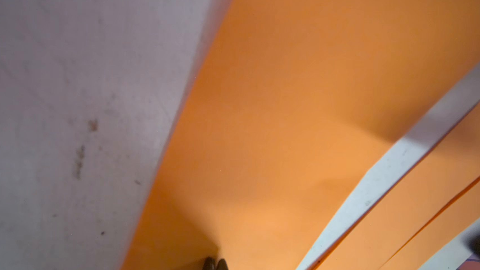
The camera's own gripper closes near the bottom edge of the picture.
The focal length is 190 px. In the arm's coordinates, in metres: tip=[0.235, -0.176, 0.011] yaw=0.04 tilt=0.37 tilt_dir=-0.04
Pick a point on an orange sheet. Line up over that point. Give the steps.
Orange sheet: at (405, 219)
Where the gripper would land: (211, 266)
Error right in the picture ≈ 0.175 m
Error up in the picture ≈ -0.028 m, ignoring height (the point only appears above the landing spot because of the viewpoint)
Picture right, in the arm's axes = (cos(yaw), sin(yaw)) = (cos(0.04), sin(0.04)) = (0.999, 0.040)
Picture up, in the arm's axes = (-sin(yaw), cos(yaw)) = (-0.040, 0.999)
Move = error right × picture right + error up × picture up = 0.175 × (0.999, 0.040) + (-0.028) × (-0.040, 0.999) = (0.176, -0.021) m
New position = tip + move = (0.235, -0.176) + (0.176, -0.021) = (0.411, -0.197) m
Distance to move = √(0.176² + (-0.021)²) = 0.177 m
Lined up to begin with (within 0.02 m)? 0.177 ≥ 0.02, so no
